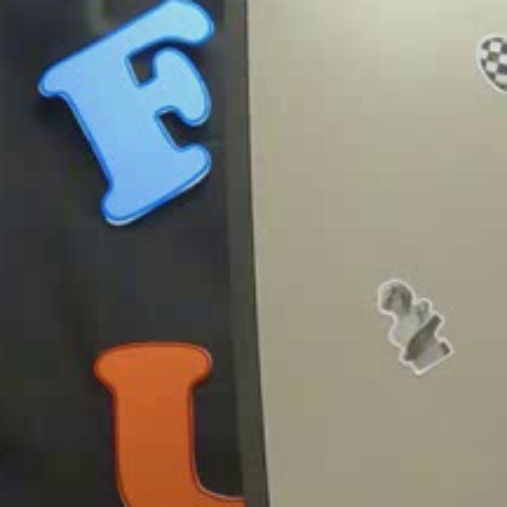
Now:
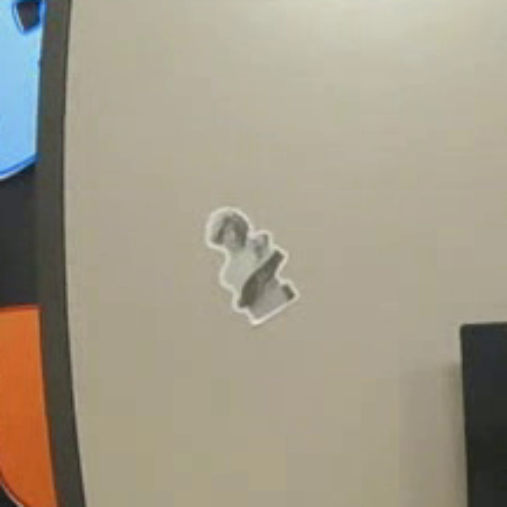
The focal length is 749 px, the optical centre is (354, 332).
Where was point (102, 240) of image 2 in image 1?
[288, 305]
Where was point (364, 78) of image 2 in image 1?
[503, 171]
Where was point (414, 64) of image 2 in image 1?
out of view
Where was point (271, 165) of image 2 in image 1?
[429, 244]
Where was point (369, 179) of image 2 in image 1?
out of view
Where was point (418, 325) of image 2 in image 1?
out of view
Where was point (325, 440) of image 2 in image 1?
[473, 468]
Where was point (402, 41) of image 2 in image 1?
out of view
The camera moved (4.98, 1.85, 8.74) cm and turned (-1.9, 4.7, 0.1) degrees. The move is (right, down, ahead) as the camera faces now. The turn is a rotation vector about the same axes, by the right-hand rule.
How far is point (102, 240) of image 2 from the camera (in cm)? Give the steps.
In image 1: (288, 305)
Lens distortion: too large to triangulate
Depth by eye ≈ 35.8 cm
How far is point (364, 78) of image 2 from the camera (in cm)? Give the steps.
In image 1: (503, 171)
Lens distortion: too large to triangulate
Depth by eye ≈ 36.1 cm
